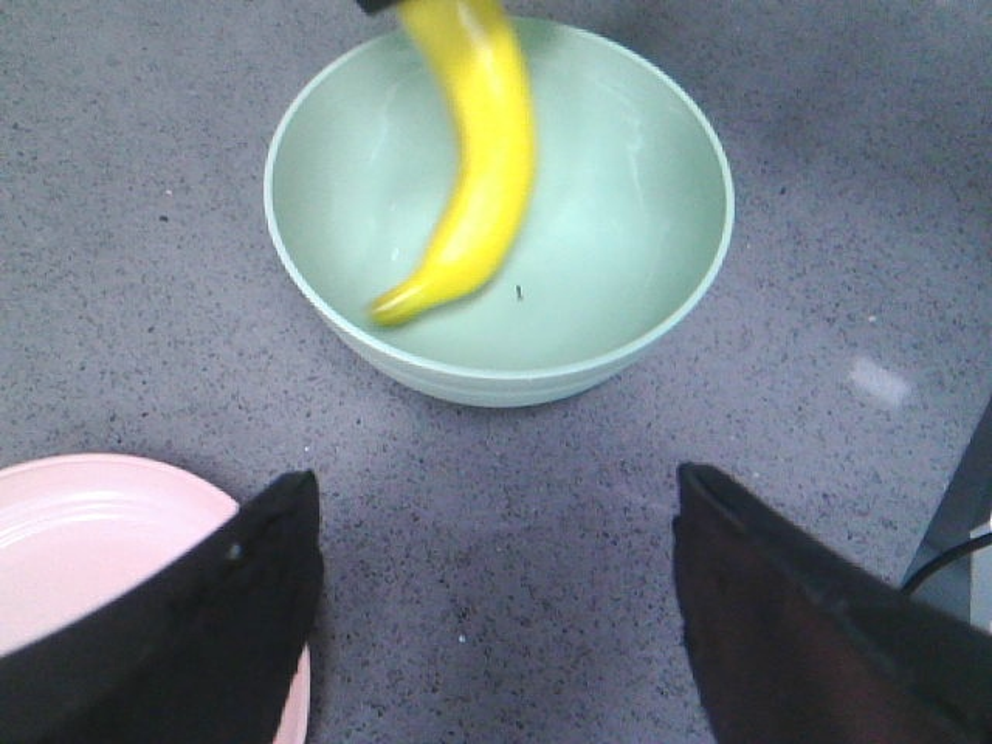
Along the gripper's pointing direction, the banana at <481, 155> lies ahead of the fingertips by 0.26 m.
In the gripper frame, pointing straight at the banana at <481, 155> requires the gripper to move up.
